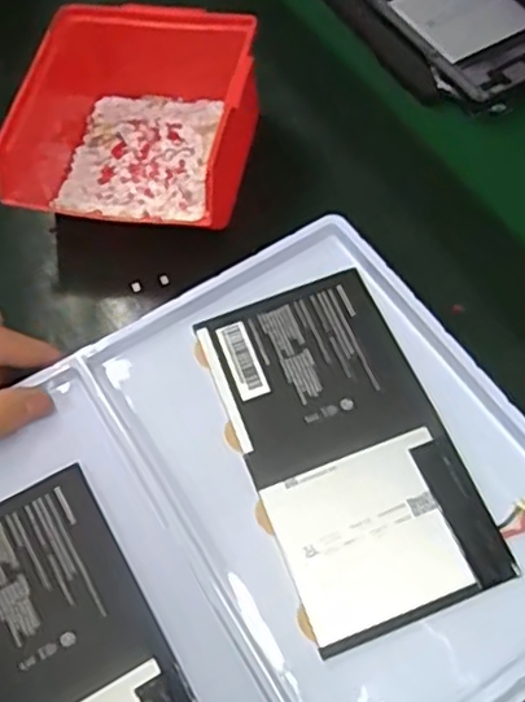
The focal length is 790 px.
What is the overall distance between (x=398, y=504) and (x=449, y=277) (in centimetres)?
13.7

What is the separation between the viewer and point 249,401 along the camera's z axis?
384 mm

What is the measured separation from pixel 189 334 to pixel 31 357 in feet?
0.256

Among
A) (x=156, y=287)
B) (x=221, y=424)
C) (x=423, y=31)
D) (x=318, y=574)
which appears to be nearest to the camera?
(x=318, y=574)

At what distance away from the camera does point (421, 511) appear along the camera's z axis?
34.9 cm

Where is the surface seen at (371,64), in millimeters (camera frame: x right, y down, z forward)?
(72, -189, 518)

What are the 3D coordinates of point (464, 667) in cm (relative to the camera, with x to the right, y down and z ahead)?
(8.3, 13.0, 31.9)

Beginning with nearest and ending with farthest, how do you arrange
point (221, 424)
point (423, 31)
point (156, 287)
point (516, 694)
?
point (516, 694), point (221, 424), point (156, 287), point (423, 31)

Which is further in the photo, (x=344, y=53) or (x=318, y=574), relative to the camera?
(x=344, y=53)

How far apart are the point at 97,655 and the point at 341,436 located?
143mm

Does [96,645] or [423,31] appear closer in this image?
[96,645]

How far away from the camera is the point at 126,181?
47.5 centimetres

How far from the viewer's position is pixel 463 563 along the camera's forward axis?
0.336 metres

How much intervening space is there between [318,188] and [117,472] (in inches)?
8.23

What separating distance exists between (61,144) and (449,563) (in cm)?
33.8

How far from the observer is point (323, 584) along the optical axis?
0.338 metres

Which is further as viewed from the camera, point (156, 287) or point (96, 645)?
point (156, 287)

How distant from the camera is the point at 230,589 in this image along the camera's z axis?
341mm

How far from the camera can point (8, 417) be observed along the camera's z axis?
1.211 ft

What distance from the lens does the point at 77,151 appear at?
490 mm

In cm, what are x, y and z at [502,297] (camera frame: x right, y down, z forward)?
(12.7, -2.8, 41.2)

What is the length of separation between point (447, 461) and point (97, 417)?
168mm

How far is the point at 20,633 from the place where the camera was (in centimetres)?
33.7
